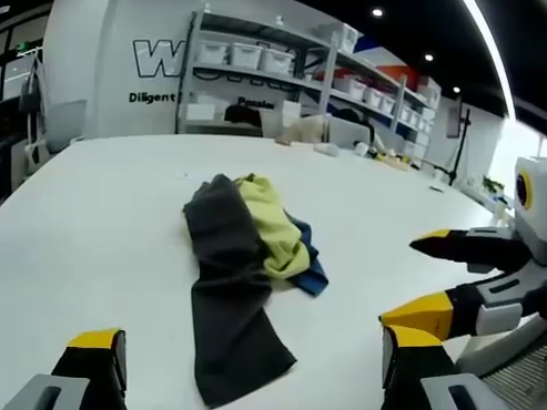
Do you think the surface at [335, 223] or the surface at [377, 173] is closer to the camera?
surface at [335, 223]
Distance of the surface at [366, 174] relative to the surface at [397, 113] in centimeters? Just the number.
299.8
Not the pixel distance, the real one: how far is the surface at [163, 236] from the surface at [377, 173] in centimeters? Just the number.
99.2
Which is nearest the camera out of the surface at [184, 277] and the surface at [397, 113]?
surface at [184, 277]
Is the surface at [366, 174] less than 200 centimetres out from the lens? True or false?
true
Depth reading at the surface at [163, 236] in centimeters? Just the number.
30.5
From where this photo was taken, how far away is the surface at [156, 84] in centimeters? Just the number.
209.8
